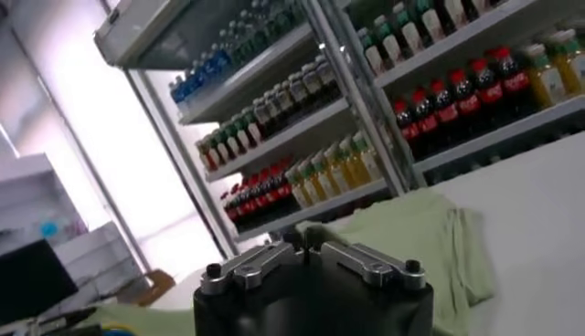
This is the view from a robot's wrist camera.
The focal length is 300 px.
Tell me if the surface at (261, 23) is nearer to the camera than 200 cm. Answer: yes
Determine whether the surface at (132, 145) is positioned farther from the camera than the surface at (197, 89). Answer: yes
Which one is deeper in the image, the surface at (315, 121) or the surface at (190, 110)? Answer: The surface at (190, 110) sits farther back.
